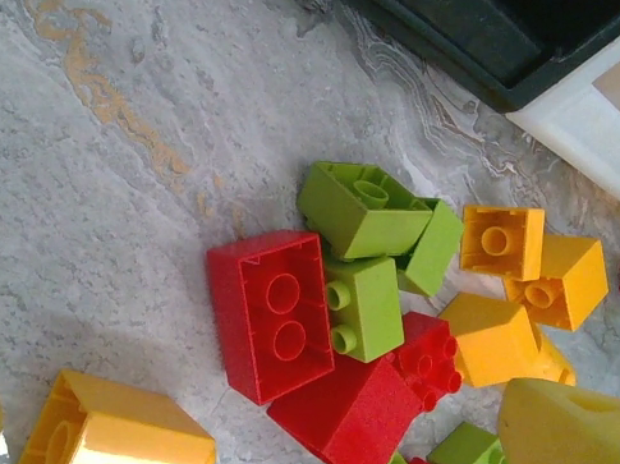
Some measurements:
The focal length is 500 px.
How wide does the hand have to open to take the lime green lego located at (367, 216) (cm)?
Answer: 4.4 cm
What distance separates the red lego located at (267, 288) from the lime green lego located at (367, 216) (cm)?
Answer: 3.8 cm
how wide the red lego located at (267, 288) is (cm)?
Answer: 3.6 cm
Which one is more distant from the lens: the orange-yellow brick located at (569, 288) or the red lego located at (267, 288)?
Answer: The orange-yellow brick
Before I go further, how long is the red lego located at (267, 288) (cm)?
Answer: 5.1 cm
